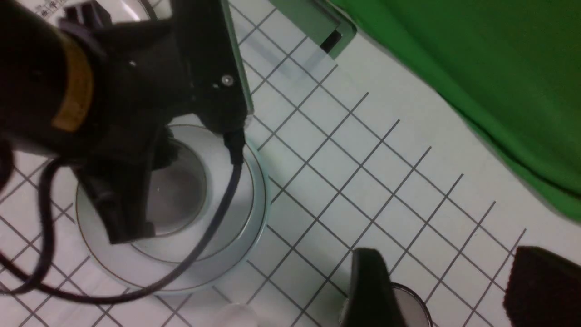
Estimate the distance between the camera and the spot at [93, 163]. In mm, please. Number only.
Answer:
226
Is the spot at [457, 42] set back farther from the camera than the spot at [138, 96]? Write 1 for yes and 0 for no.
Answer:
1
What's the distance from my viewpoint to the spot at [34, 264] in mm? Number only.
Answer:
381
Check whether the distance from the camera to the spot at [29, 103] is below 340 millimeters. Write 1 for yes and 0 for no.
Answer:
1
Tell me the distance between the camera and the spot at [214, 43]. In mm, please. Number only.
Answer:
205
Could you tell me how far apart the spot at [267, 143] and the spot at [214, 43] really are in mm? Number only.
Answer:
241
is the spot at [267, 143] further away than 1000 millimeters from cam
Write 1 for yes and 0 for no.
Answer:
0
